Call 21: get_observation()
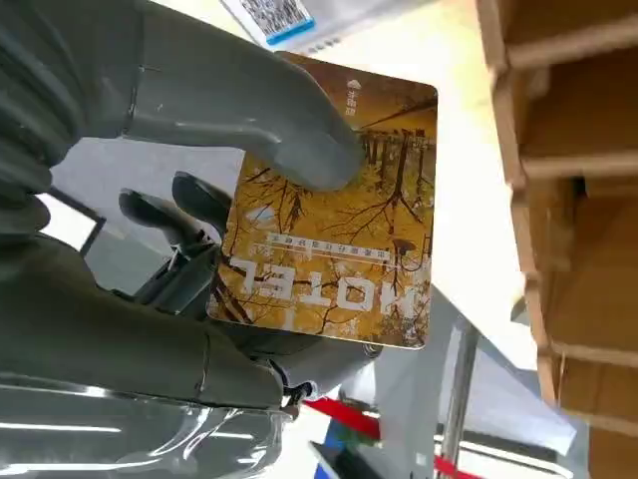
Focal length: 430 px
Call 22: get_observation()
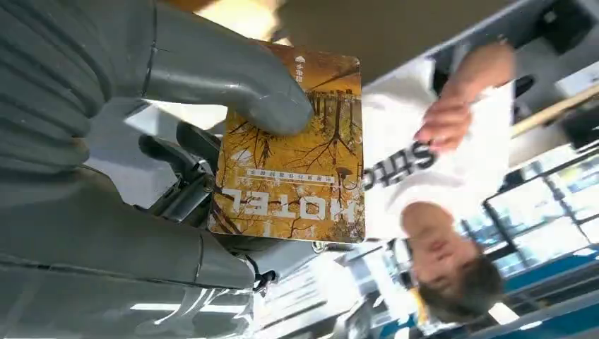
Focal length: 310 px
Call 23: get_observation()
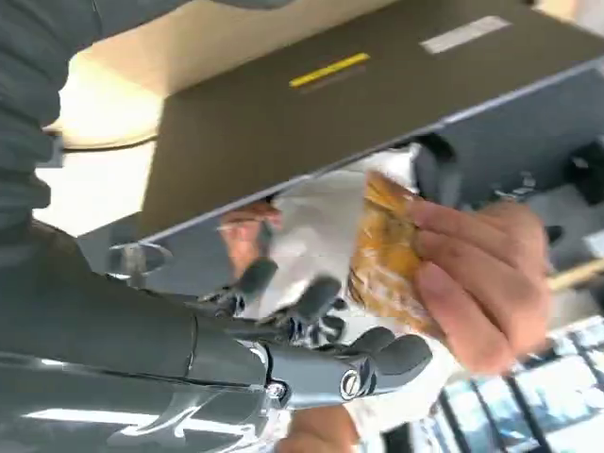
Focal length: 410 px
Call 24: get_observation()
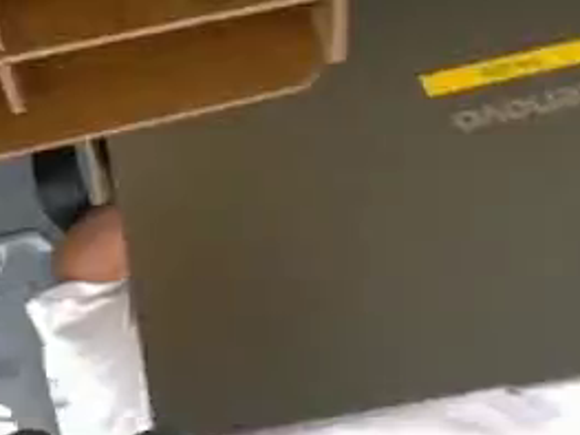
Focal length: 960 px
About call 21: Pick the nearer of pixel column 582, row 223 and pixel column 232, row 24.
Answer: Comparing pixel column 582, row 223 with pixel column 232, row 24, the nearer to the camera is pixel column 582, row 223.
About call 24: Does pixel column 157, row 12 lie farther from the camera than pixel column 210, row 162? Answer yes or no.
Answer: no
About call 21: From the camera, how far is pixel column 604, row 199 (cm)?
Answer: Judging by eye, pixel column 604, row 199 is 12.4 centimetres from the camera.
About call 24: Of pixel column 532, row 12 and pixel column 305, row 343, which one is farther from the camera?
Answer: For pixel column 305, row 343 versus pixel column 532, row 12, the deeper object is pixel column 532, row 12.
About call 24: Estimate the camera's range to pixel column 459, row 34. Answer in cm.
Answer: Pixel column 459, row 34 lies at roughly 46.7 centimetres from the camera.
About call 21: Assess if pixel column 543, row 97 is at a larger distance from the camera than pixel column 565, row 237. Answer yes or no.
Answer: no
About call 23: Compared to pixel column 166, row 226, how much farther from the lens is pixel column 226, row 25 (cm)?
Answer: Pixel column 226, row 25 is more remote from the camera than pixel column 166, row 226 by 13.2 centimetres.
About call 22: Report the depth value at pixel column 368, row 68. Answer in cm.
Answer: In camera coordinates, pixel column 368, row 68 has a depth of 30.6 centimetres.
